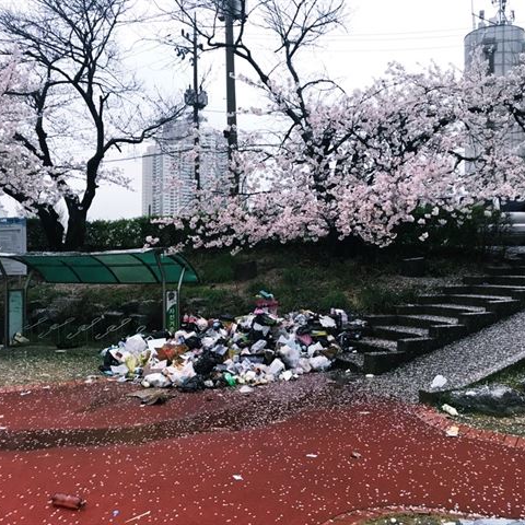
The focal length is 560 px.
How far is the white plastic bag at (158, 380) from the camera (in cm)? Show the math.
Opposite edges: (142, 380), (171, 382)
Actual span ≈ 36.0 cm
Apparent span = √((171 − 142)² + (382 − 380)²) = 29 px
Depth = focal length × actual span / apparent span = 560 × 36.0 / 29 = 695.2 cm
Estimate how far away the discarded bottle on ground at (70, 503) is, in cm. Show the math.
Opposite edges: (50, 499), (85, 504)
Actual span ≈ 23.0 cm
Apparent span = √((85 − 50)² + (504 − 499)²) = 35 px
Depth = focal length × actual span / apparent span = 560 × 23.0 / 35 = 368.0 cm
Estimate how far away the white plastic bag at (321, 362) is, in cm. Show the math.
Opposite edges: (309, 362), (331, 362)
Actual span ≈ 32.1 cm
Apparent span = 331 − 309 = 22 px
Depth = focal length × actual span / apparent span = 560 × 32.1 / 22 = 817.1 cm
